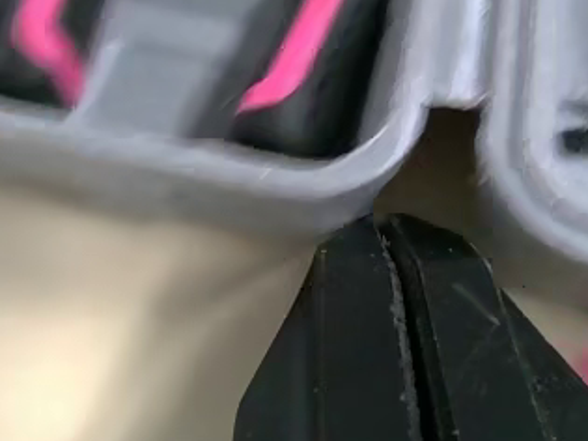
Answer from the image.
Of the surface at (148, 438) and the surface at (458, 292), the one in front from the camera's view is the surface at (458, 292).
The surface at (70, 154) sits 8.8 cm from the camera.
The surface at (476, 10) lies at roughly 9.0 cm from the camera.
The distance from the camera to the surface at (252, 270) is 10.4 cm.
